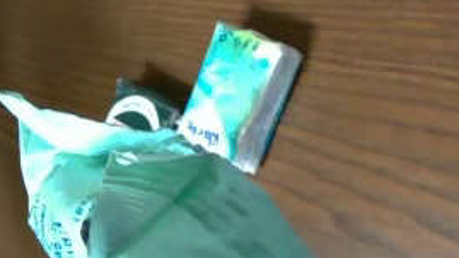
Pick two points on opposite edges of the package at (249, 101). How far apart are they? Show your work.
Physical span: about 5.1 cm
Edge pixels: (197, 81), (280, 113)
Apparent span = sqrt((280 - 197)^2 + (113 - 81)^2) = 89 px
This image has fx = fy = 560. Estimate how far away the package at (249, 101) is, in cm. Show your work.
Depth = focal length * physical span / apparent span = 560 * 5.1 / 89 = 32.1 cm
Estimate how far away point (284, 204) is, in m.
0.322
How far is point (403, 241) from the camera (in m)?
0.278
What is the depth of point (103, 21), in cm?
42.6
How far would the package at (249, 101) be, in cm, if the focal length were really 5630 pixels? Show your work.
Depth = focal length * physical span / apparent span = 5630 * 5.1 / 89 = 322.6 cm
